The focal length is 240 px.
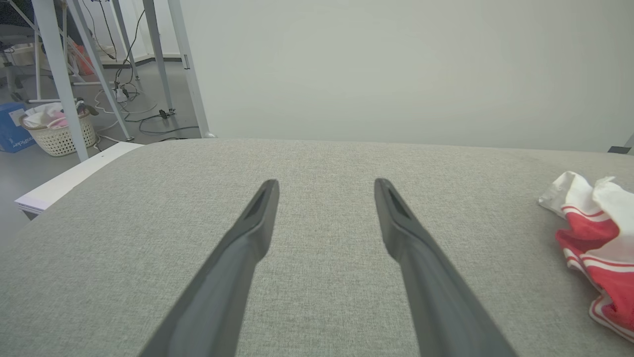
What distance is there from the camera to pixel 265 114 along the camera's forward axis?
0.655 metres

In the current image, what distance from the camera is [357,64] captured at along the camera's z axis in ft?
1.844

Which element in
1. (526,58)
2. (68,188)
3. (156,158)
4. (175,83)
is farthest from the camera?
(175,83)

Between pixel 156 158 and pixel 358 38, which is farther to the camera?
pixel 358 38

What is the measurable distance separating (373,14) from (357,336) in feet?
1.852

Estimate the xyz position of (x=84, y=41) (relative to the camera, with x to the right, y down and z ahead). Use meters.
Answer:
(-0.953, -0.533, 0.945)

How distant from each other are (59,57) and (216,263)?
1093 millimetres

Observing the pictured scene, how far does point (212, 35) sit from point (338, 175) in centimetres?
47.7

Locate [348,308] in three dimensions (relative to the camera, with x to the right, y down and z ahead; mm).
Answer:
(25, 106, 184)

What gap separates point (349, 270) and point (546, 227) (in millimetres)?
225

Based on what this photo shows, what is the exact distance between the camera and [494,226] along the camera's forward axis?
251 millimetres

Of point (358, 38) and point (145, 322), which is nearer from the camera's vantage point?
point (145, 322)

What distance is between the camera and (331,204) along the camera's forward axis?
0.276 m

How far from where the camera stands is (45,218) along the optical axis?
26.9cm

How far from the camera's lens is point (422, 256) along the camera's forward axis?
2.69 inches

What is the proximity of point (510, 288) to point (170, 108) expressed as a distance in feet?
5.579

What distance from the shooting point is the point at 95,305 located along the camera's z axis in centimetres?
18.2

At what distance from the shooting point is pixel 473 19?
48.9cm

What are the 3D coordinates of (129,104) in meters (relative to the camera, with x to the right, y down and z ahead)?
(-1.277, -0.452, 1.613)

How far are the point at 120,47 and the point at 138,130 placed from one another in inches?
60.72

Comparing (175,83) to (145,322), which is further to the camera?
(175,83)

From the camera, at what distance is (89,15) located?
197.2cm

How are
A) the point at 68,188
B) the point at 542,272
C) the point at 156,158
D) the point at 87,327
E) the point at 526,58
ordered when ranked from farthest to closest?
1. the point at 68,188
2. the point at 526,58
3. the point at 156,158
4. the point at 542,272
5. the point at 87,327
